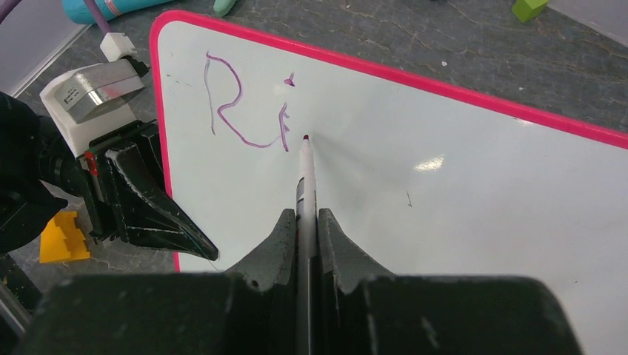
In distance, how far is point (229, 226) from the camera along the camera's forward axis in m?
0.264

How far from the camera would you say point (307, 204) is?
13.7cm

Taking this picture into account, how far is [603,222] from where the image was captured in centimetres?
16.0

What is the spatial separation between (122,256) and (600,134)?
46.1cm

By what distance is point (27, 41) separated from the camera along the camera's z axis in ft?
1.556

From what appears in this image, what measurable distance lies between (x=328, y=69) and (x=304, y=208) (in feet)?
0.271

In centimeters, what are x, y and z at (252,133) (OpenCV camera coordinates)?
(-3.9, -3.0, 21.0)

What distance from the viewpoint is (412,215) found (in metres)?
0.198

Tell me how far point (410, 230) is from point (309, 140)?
0.282 feet

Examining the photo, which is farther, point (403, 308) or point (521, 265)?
point (521, 265)

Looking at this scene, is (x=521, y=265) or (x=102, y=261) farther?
(x=102, y=261)

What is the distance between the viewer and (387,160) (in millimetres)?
186

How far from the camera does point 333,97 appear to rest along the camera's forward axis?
180 mm

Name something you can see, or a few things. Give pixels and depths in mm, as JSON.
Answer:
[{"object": "marker", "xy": [304, 166], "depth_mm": 162}]

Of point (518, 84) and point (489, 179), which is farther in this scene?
point (518, 84)

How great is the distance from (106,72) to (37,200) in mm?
159

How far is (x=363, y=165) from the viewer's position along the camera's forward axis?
7.62 inches

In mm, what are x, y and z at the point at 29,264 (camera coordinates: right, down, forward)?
(-362, 110, 405)
